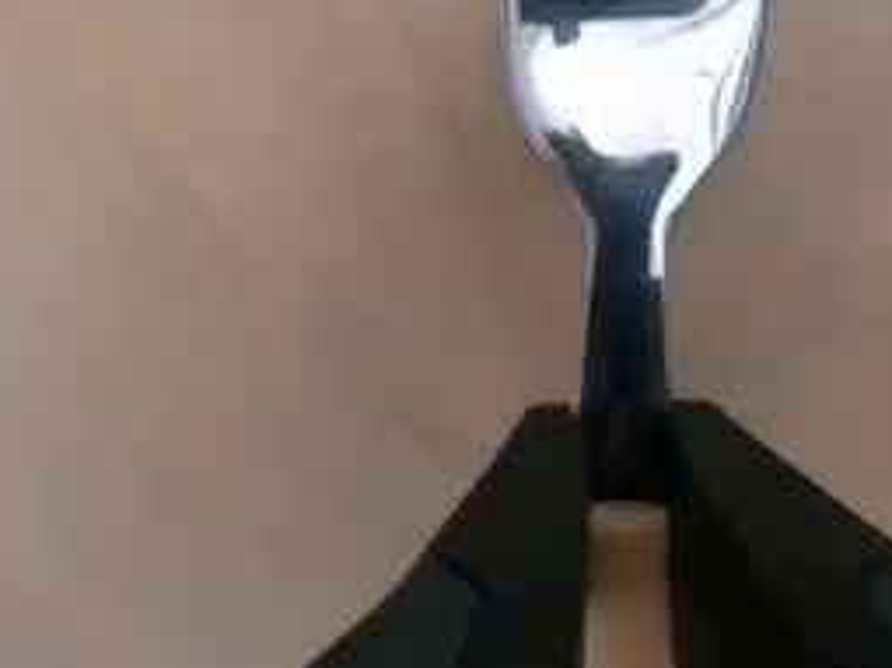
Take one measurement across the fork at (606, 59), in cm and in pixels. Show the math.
Physical size ≈ 2.4 cm
Endpoints: (506, 55), (757, 66)
Size in pixels = √((757 - 506)² + (66 - 55)²) = 251 px
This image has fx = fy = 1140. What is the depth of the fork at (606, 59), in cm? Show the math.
Depth = focal length · physical size / size in pixels = 1140 · 2.4 / 251 = 10.9 cm
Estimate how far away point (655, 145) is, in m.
0.107
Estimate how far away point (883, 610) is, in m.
0.066
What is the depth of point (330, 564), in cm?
11.9
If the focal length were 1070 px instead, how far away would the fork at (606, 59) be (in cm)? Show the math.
Depth = focal length · physical size / size in pixels = 1070 · 2.4 / 251 = 10.2 cm
